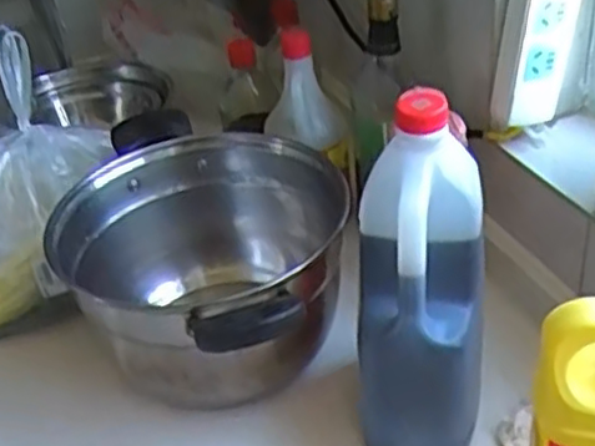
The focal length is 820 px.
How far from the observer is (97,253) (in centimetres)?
81.1

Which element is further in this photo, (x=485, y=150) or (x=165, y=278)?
(x=165, y=278)

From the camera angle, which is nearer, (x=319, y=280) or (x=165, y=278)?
(x=319, y=280)

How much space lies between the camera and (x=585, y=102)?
2.576 feet

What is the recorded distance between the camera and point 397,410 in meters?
0.601

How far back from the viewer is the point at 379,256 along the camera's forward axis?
1.953ft

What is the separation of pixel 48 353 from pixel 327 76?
1.849 ft

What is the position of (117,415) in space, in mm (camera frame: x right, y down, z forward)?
(-171, 183, 768)

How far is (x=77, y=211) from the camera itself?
80.6 cm

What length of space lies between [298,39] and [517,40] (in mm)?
241

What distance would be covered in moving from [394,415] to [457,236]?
0.475 ft

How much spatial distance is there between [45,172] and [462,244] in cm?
48.7

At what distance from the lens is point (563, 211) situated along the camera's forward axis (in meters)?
0.791

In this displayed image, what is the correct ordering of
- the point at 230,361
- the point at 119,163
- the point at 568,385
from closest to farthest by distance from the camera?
the point at 568,385
the point at 230,361
the point at 119,163

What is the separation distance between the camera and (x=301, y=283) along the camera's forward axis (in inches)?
25.28

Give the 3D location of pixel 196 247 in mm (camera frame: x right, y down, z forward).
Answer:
(-108, 26, 874)

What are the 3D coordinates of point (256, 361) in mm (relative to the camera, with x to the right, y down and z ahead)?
(-33, 112, 655)

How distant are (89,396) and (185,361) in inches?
8.83

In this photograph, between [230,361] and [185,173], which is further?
[185,173]

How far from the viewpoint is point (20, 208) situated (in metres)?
0.894

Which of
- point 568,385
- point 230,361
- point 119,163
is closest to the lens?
point 568,385

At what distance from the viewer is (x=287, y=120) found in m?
0.871

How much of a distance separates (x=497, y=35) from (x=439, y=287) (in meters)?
0.256
